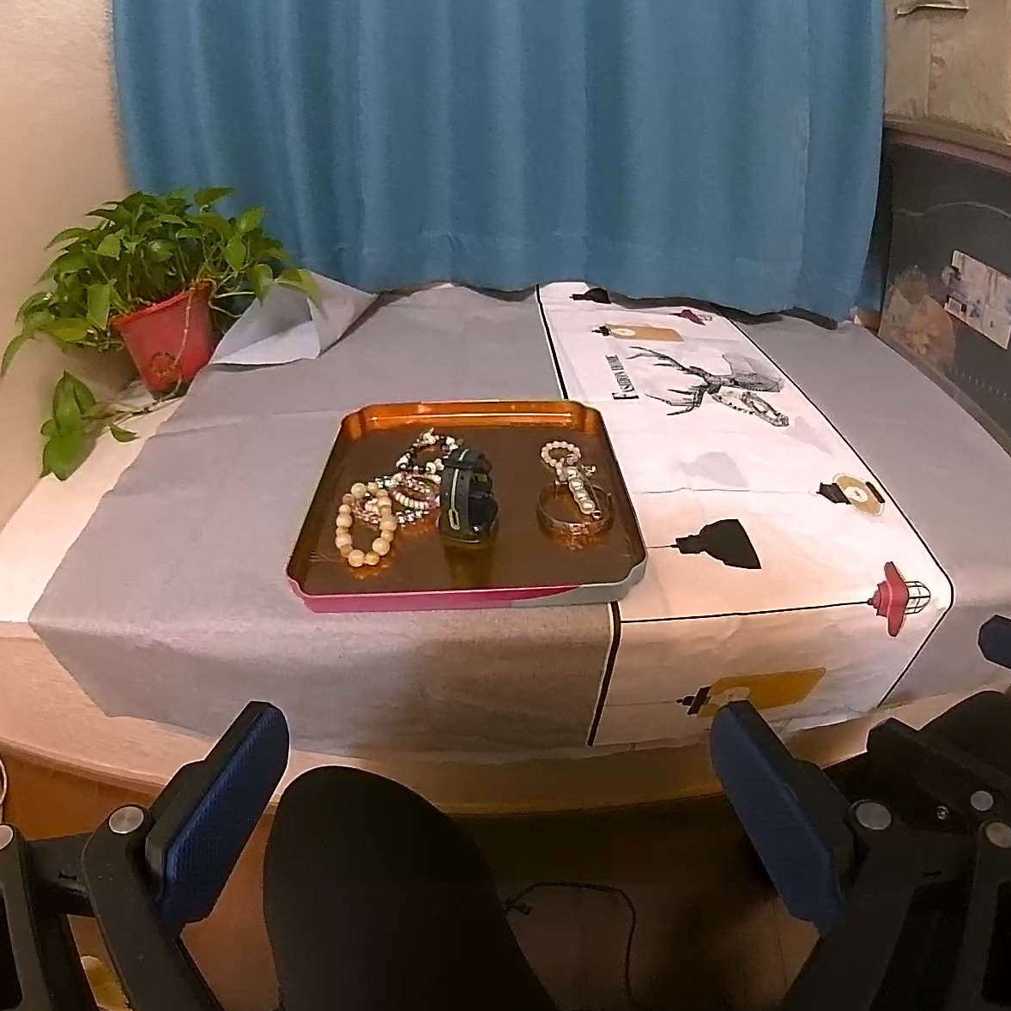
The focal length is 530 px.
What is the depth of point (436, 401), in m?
0.56
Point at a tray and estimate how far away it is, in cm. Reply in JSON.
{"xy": [593, 583], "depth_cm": 33.4}
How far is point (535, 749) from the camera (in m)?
0.44
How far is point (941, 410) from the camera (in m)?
0.56
